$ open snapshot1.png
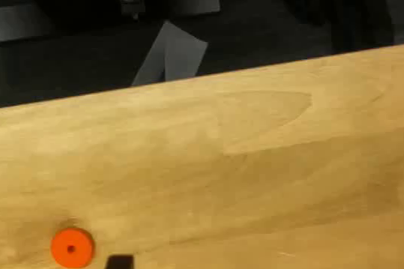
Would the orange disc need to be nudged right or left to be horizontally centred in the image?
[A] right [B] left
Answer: A
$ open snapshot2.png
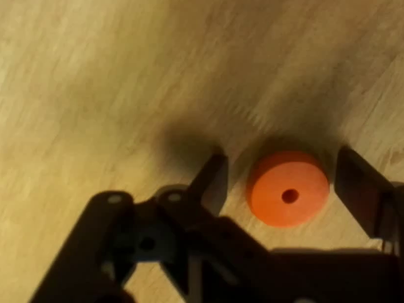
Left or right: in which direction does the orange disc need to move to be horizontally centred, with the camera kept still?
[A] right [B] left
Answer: B
